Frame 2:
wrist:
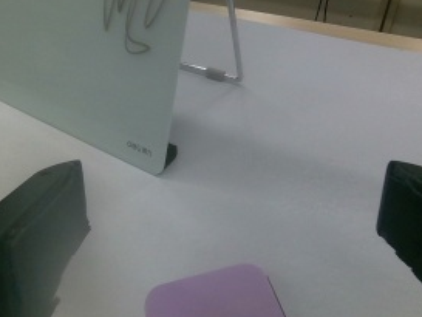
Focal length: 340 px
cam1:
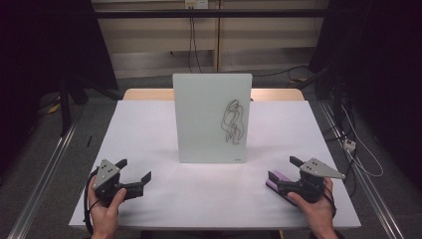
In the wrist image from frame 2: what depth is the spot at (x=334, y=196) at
20.9 cm
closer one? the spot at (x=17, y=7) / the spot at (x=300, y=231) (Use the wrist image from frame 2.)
the spot at (x=300, y=231)
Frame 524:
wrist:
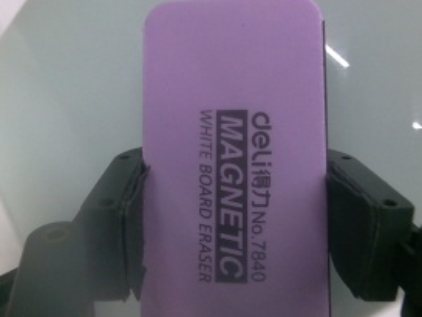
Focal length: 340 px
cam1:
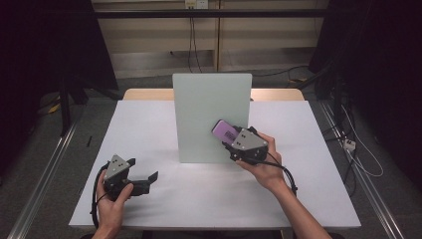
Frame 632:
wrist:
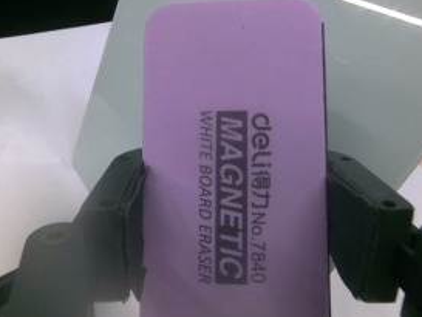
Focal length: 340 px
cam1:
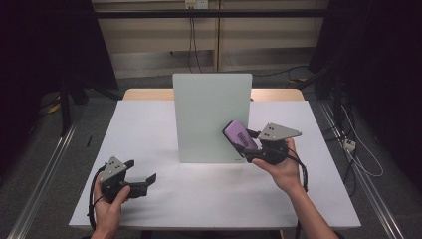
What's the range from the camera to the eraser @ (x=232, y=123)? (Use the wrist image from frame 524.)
8.8 cm
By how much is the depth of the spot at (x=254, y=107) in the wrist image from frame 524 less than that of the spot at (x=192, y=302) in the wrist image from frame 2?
4.6 cm
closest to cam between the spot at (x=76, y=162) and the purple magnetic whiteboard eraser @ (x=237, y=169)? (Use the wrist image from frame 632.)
the purple magnetic whiteboard eraser @ (x=237, y=169)
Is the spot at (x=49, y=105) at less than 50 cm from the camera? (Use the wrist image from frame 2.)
yep
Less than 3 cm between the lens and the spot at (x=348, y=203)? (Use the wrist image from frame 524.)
nope
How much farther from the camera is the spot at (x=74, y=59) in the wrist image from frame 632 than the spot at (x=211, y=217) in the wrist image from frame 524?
35.5 cm
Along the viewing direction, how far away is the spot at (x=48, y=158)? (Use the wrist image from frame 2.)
23.8 cm
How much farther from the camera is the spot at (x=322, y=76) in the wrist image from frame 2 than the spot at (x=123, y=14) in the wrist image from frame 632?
10.0 cm
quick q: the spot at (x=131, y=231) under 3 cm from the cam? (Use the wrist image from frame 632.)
nope
